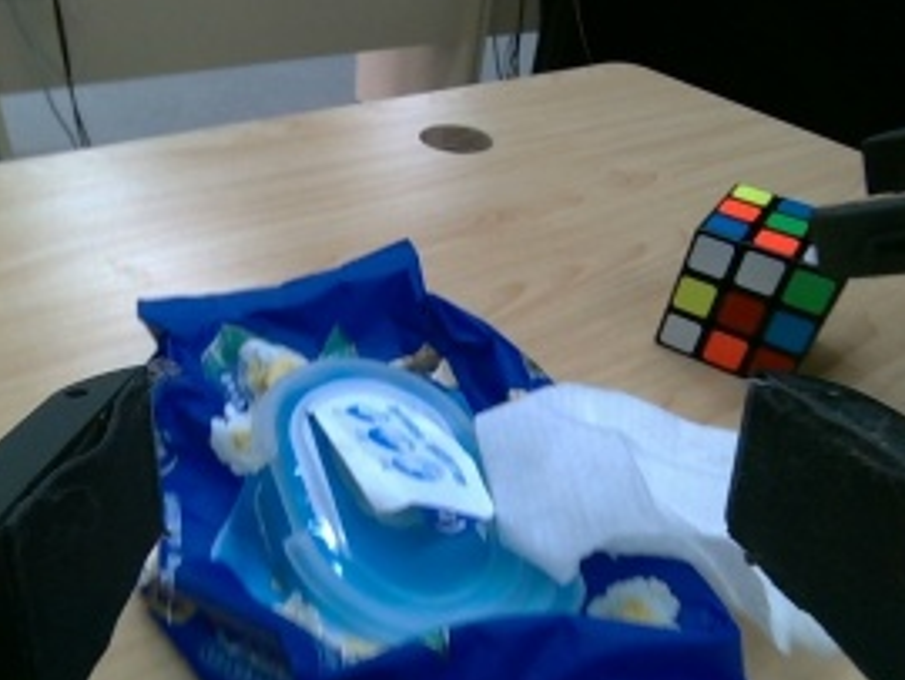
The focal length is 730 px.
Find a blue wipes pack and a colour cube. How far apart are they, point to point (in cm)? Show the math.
Blue wipes pack: pixel (417, 671), depth ≈ 15.2 cm
Colour cube: pixel (755, 293), depth ≈ 28.2 cm
Difference across the image ≈ 17.2 cm
Depth difference = 28.2 - 15.2 = 13.0 cm
Total distance = √(difference across the image² + depth difference²) = √(17.2² + 13.0²) = 21.6 cm
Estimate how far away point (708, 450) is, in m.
0.217
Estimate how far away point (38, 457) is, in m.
0.074
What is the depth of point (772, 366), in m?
0.294
